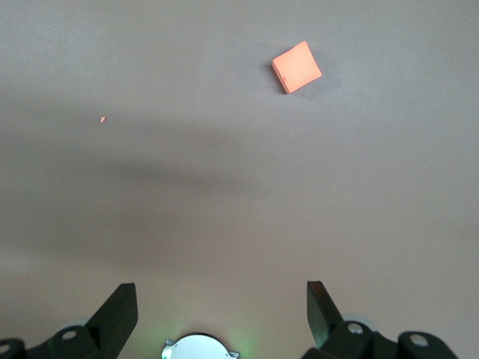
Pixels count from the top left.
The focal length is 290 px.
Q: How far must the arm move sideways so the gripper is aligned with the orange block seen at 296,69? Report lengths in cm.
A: Looks like 11.0 cm right.
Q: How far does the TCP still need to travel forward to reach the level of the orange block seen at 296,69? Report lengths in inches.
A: The orange block seen at 296,69 is 14.2 in ahead.
